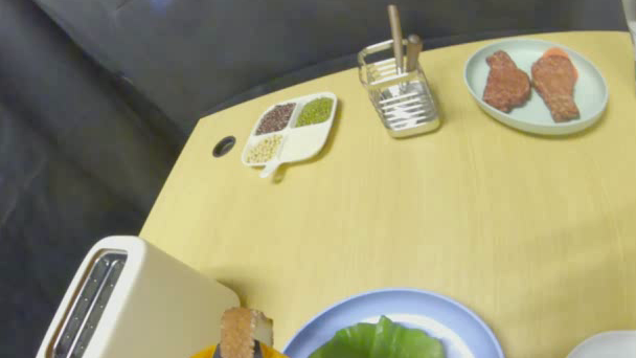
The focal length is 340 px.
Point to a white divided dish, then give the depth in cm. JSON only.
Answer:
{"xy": [292, 131], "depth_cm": 52.9}

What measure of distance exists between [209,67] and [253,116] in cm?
19.8

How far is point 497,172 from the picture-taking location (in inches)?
13.40

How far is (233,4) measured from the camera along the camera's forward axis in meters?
0.58

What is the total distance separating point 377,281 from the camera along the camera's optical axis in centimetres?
31.8

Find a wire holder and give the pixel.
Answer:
[399, 96]

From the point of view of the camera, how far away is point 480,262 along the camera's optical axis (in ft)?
0.93

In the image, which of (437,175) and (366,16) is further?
(366,16)

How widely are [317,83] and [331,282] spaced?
0.45 metres

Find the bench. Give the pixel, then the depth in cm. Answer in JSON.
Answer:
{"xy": [505, 215], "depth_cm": 30.3}

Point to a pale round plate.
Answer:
(538,119)

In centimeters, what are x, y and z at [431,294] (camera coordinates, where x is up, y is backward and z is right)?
(-10.6, -26.3, 10.0)

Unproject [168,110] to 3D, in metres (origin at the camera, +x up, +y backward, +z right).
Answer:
(0.217, -0.828, -0.380)

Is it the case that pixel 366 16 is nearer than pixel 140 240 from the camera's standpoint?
No

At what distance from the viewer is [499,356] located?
0.672 ft

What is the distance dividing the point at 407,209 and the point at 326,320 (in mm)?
157

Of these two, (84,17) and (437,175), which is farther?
(84,17)

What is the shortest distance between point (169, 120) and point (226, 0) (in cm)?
43.7

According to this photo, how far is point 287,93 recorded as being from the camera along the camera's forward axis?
2.160 feet

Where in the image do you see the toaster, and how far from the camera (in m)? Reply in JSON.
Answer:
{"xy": [118, 328], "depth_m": 0.213}

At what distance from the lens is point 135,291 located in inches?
9.43

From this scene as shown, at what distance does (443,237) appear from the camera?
0.32m

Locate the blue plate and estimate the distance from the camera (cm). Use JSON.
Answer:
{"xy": [484, 349], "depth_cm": 21.8}
